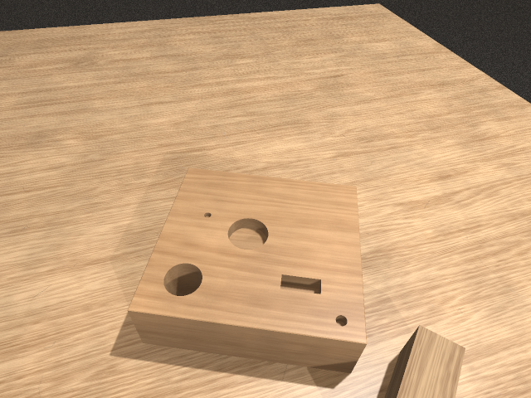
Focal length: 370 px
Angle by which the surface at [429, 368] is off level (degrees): 0 degrees
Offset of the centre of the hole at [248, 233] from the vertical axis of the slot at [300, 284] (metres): 0.060 m
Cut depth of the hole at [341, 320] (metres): 0.008 m
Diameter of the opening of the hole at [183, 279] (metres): 0.027 m
